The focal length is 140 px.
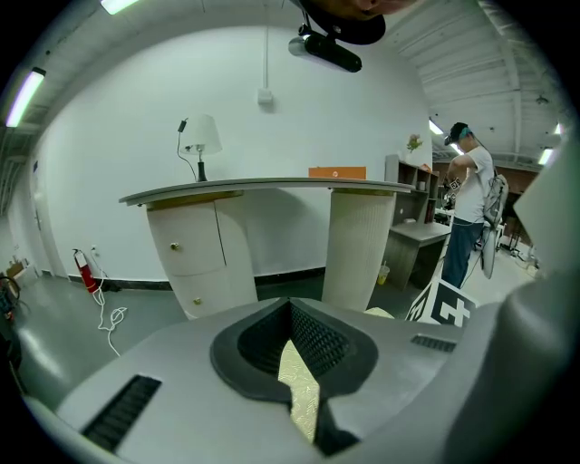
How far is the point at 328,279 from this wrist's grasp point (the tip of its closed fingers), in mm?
647

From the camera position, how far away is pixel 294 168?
33.50 inches

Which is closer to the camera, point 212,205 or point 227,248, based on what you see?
point 212,205

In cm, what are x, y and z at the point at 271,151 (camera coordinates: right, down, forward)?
(-10.2, -51.4, 79.1)

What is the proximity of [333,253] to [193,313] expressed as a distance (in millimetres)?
672

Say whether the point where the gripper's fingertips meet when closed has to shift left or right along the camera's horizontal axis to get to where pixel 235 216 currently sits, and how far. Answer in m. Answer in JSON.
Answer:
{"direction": "left", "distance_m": 0.192}

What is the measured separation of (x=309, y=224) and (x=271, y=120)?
29.57 inches

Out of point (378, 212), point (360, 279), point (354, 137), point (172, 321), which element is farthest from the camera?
point (354, 137)

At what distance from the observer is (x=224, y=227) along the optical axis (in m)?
0.426

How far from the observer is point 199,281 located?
40.6 centimetres

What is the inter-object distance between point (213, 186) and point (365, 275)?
67.4 centimetres

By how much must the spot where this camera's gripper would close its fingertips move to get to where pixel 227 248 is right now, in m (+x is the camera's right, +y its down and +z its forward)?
(-0.214, 0.002, 0.341)

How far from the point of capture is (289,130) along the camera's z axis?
0.768 m

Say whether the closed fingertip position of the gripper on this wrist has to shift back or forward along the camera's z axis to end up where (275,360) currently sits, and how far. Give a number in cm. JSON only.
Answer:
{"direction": "back", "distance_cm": 3.3}

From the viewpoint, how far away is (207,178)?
2.491 ft

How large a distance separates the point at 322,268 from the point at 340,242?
24.23 inches

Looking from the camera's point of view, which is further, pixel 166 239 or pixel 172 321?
pixel 172 321

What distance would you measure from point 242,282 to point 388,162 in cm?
135.7

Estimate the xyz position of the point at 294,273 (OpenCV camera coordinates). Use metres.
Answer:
(0.052, 0.326, 1.076)

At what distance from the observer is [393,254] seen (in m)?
0.975

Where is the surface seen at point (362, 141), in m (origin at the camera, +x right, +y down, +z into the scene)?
(0.575, -0.705, 0.869)

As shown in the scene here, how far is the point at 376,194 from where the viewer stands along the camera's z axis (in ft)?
1.432

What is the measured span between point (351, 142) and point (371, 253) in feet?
2.749

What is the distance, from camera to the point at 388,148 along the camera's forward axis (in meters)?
0.918

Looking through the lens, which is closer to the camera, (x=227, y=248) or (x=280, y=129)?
(x=227, y=248)

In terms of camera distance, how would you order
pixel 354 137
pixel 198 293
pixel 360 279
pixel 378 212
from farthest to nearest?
pixel 354 137 → pixel 360 279 → pixel 378 212 → pixel 198 293

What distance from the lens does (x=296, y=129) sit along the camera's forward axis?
77.1cm
